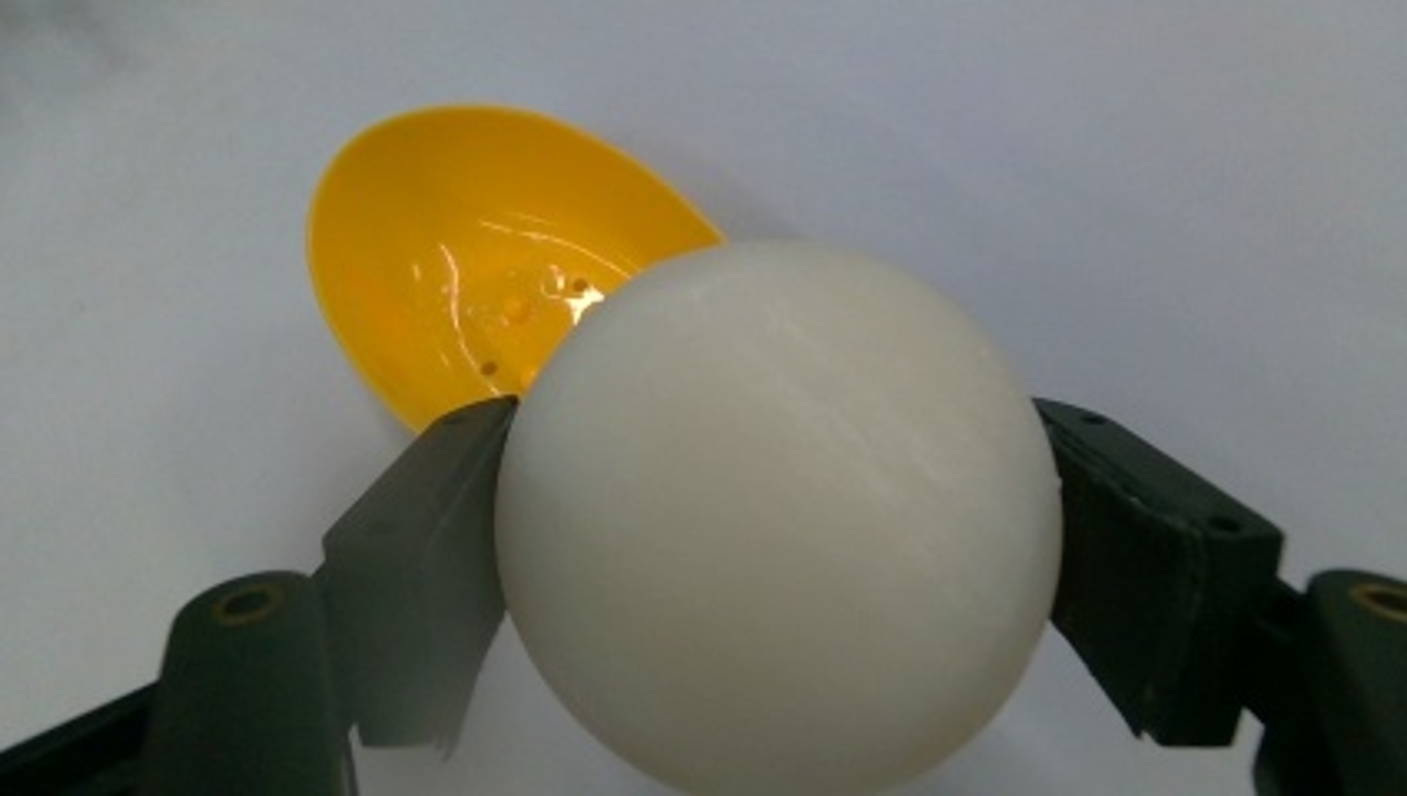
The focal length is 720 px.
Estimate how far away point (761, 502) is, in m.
0.064
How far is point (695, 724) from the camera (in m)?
0.065
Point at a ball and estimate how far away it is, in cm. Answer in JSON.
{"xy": [778, 515], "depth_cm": 6.4}
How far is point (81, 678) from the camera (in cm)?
19.1
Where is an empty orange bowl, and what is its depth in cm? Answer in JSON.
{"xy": [476, 250], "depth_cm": 18.8}
